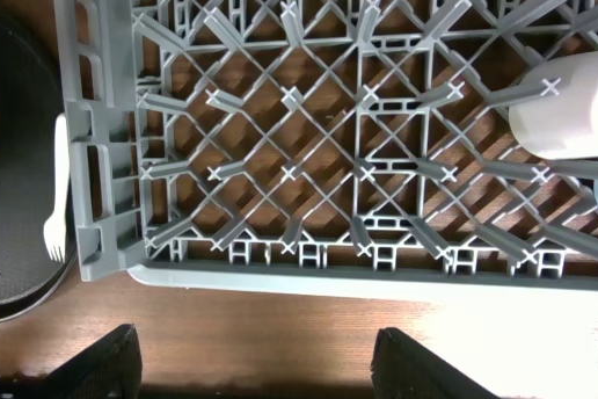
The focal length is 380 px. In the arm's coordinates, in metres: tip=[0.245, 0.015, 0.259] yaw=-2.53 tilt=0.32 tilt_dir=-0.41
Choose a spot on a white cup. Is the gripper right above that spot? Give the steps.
White cup: at (570, 125)
Where the gripper would land: (307, 200)
Gap right in the image ≈ 0.164 m
Gap up in the image ≈ 0.063 m
Image right, in the arm's axes = (cos(yaw), sin(yaw)) = (cos(-2.53), sin(-2.53)) = (-0.819, -0.574)
Image up, in the arm's axes = (-sin(yaw), cos(yaw)) = (0.574, -0.819)
Move = gap right × image right + gap up × image up = 0.164 × (-0.819, -0.574) + 0.063 × (0.574, -0.819) = (-0.098, -0.146) m
New position = tip + move = (0.245, 0.015) + (-0.098, -0.146) = (0.147, -0.131) m
Distance to move = √((-0.098)² + (-0.146)²) = 0.176 m
Lined up (within 0.02 m)? 0.176 ≥ 0.02, so no
